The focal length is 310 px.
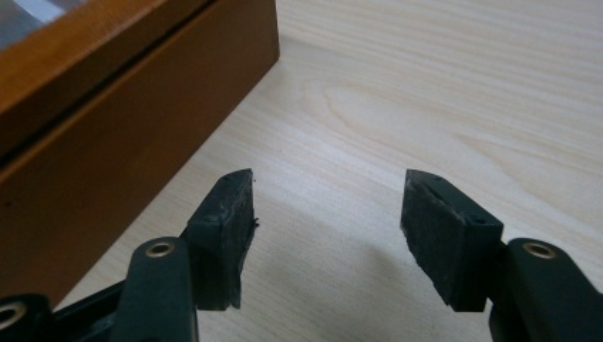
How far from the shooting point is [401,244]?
0.119 m

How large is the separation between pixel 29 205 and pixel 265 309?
0.255 feet

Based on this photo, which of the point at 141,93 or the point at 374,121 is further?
the point at 374,121

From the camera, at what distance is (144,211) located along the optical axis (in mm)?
129

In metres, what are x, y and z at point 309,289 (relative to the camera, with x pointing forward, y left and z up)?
(0.111, -0.003, -0.043)

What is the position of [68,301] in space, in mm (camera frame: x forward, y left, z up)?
(109, 83, -47)

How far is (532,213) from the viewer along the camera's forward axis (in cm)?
12.3

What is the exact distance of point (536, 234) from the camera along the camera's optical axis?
11.9cm

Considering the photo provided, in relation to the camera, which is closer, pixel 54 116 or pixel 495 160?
pixel 54 116

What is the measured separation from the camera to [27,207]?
0.086 meters

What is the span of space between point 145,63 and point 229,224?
0.213ft

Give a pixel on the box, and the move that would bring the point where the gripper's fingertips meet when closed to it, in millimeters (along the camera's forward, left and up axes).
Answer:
[128, 128], offset (-6, 68, 21)

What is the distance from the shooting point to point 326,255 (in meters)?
0.117

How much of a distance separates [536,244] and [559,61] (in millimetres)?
163

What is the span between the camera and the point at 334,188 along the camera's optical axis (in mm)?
133

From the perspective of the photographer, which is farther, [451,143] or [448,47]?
[448,47]

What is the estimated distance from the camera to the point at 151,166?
0.123 metres

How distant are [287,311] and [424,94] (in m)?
0.125
